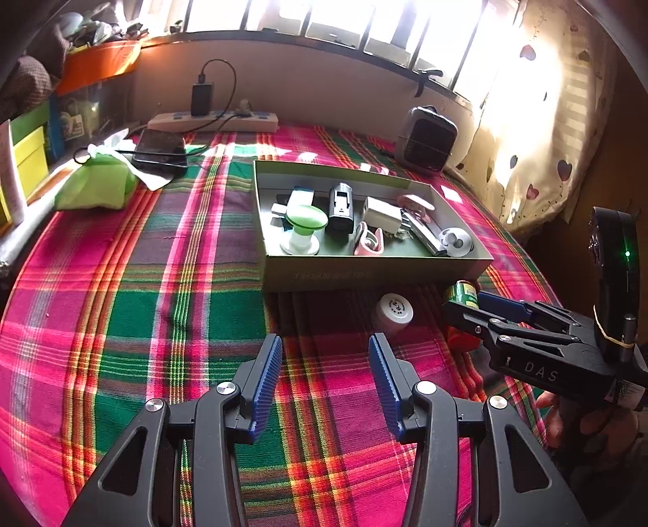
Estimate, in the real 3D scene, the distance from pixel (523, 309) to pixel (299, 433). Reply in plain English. They're about 7.9 in apart.
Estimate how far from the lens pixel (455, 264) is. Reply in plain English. 8.3 in, roughly.
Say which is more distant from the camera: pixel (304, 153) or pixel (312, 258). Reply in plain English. My answer is pixel (304, 153).
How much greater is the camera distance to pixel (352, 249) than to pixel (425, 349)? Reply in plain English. Roughly 2.1 in.
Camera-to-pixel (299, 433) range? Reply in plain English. Depth: 4.6 in.
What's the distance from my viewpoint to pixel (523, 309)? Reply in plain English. Approximately 6.4 in.
